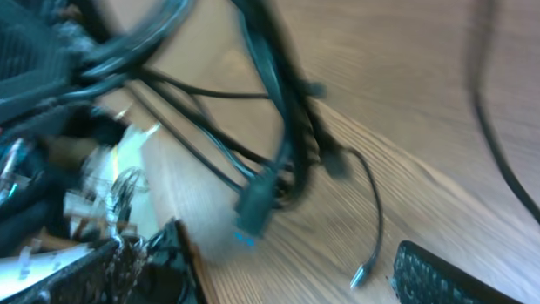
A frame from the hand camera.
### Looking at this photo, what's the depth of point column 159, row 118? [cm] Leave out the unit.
89.0

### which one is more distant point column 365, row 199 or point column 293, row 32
point column 293, row 32

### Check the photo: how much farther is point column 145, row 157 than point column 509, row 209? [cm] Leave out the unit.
56.8

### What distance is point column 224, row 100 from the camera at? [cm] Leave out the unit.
72.6

